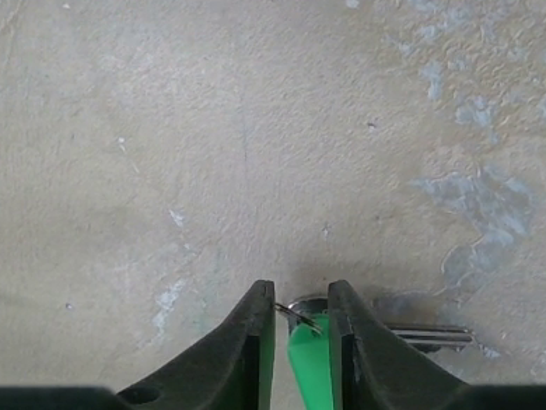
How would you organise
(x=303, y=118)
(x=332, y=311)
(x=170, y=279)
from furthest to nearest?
(x=170, y=279) → (x=303, y=118) → (x=332, y=311)

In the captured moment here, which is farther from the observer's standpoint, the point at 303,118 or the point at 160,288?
the point at 160,288

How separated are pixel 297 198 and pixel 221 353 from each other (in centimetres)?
7.1

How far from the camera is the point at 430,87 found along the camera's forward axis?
14.1 cm

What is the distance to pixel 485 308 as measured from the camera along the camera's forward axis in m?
0.147

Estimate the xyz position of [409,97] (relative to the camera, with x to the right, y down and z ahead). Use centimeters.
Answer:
(3.6, -2.8, 14.3)

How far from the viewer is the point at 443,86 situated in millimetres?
140

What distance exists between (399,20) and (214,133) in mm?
59

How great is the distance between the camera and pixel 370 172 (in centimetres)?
14.9

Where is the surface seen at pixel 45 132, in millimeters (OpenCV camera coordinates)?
(-70, -22, 175)

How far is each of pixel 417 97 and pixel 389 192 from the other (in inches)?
1.03

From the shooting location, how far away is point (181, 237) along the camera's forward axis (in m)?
0.170

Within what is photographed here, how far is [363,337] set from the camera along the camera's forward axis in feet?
0.324

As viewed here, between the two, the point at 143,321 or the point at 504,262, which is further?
the point at 143,321

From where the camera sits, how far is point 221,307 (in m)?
0.170

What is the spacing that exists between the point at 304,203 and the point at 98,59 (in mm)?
74

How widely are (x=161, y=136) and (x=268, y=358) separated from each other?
77mm

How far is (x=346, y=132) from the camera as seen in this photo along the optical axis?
14.9cm

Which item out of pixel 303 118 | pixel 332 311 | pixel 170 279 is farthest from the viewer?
pixel 170 279

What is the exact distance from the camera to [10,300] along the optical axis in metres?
0.193

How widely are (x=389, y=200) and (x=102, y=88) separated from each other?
0.090 meters

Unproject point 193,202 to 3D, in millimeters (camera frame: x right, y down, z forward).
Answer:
(-23, -1, 166)

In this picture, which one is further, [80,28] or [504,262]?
[80,28]
